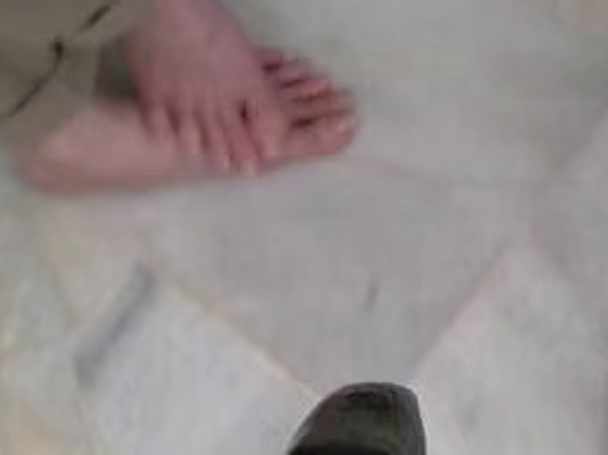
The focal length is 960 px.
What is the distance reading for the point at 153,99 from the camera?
681 millimetres

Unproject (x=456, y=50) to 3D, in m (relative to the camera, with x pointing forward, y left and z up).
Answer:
(0.705, -0.112, 0.128)

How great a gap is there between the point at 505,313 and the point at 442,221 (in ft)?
0.26

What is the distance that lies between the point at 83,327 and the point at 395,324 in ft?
0.78

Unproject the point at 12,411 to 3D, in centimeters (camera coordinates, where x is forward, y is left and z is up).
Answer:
(74.0, 21.5, -13.9)

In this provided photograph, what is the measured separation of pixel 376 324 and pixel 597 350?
15.5cm

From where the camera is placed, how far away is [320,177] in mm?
707

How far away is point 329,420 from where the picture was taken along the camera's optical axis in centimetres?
8.3

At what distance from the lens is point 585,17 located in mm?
686

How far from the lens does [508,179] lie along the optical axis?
2.199ft

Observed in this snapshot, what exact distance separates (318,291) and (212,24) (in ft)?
0.63

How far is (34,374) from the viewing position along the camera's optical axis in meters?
0.74

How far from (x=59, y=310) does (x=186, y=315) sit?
10.2 cm

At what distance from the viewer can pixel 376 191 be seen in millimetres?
694

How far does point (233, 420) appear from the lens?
0.68 metres

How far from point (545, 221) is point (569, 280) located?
0.148ft

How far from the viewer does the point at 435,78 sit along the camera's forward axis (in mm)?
703

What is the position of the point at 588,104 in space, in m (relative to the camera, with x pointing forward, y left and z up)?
(0.670, -0.201, 0.088)
